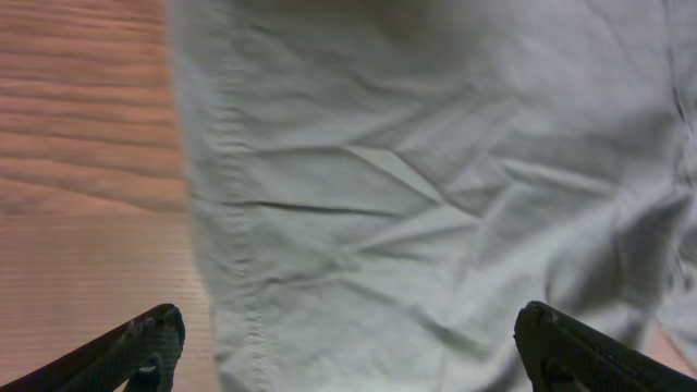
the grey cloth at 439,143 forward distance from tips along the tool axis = 0.138 m
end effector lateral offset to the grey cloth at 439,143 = right 0.054 m
